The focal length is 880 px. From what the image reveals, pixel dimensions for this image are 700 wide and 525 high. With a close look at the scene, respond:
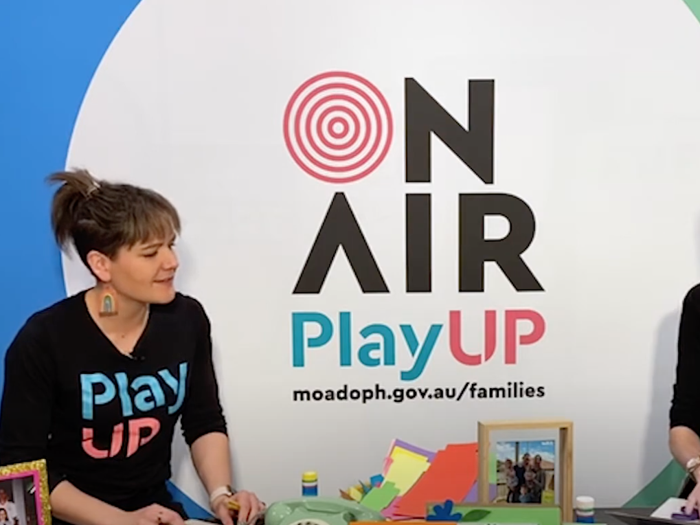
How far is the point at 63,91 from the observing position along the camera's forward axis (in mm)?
2438

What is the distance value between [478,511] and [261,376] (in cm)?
117

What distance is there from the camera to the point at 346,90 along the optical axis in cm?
243

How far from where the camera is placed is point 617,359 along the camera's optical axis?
2494 mm

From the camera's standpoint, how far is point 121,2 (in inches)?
95.2

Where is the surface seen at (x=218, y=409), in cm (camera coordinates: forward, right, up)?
(223, -32, -37)

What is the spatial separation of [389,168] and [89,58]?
86 cm

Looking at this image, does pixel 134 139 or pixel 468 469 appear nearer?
pixel 468 469

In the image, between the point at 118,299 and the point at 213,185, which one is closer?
the point at 118,299

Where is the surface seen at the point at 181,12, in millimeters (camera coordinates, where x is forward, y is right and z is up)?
(2414, -449, 670)

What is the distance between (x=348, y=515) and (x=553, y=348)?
1042mm

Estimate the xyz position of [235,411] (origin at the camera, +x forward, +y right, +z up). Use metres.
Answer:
(2.55, -0.32, -0.42)

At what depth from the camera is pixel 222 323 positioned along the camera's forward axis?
2.51 metres

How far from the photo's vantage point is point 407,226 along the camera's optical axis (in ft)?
8.08

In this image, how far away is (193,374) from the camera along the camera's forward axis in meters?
2.18

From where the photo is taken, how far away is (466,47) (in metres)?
2.41

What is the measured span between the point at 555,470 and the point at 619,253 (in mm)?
966

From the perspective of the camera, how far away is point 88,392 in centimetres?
200

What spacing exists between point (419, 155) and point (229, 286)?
0.64 metres

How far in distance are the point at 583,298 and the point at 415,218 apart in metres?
0.53
